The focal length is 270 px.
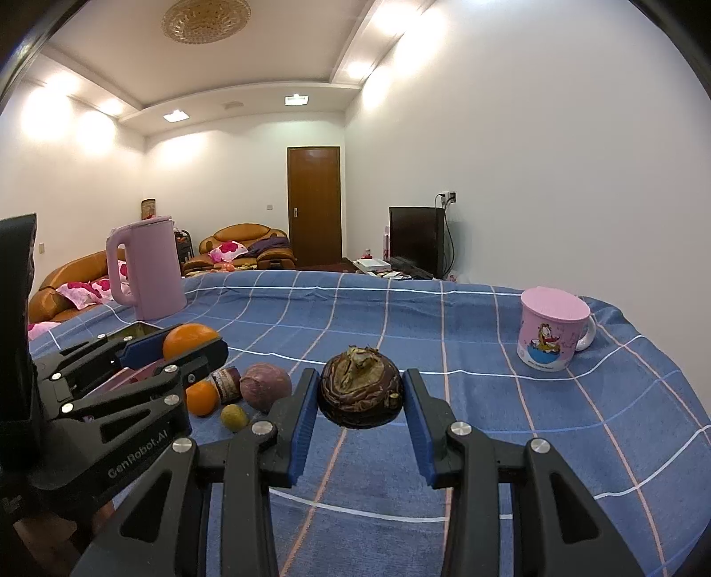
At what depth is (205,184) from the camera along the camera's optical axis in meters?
3.638

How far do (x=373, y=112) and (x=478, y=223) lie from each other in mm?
2282

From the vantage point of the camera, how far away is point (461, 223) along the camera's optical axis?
156.7 cm

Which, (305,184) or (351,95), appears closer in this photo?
(351,95)

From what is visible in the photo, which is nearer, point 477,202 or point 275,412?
point 275,412

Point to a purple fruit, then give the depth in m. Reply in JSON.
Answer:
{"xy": [265, 385], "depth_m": 0.227}

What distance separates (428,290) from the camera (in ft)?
1.446

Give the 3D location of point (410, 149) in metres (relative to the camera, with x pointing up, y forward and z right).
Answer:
(1.320, 2.007, 0.439)

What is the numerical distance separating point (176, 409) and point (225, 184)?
4.672m

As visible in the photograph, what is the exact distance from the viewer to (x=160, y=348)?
0.147m

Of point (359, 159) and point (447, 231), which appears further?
point (359, 159)

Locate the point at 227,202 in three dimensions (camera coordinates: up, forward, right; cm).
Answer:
(168.1, 384.2, -213.7)

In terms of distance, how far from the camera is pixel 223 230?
3.650m

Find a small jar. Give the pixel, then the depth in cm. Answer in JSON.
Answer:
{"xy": [227, 378], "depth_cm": 24.9}

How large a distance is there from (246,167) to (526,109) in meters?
4.156

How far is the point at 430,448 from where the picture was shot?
70 millimetres

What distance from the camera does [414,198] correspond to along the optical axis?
210.7 centimetres

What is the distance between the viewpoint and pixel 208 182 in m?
3.643

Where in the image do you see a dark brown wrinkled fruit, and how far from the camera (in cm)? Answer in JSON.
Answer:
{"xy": [361, 393], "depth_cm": 10.4}

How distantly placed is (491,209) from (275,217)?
3678mm
